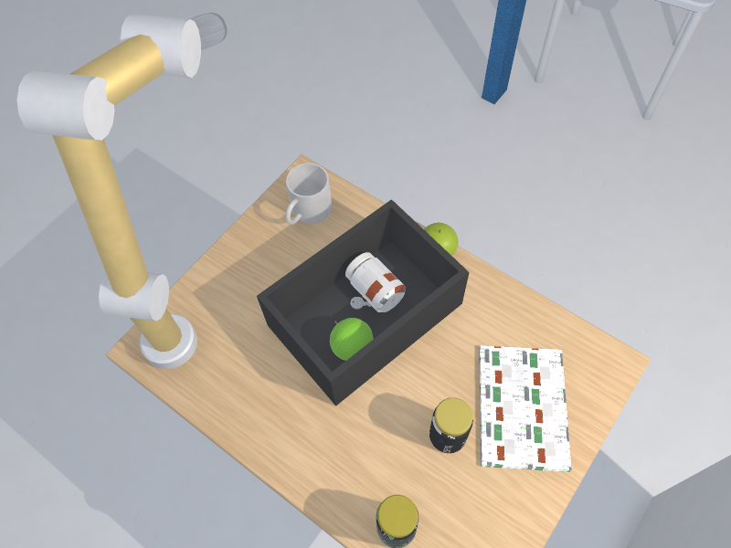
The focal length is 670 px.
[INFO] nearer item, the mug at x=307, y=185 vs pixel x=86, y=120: Pixel x=86, y=120
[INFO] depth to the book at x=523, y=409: 4ft
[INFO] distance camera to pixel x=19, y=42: 8ft
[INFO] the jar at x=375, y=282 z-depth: 4ft
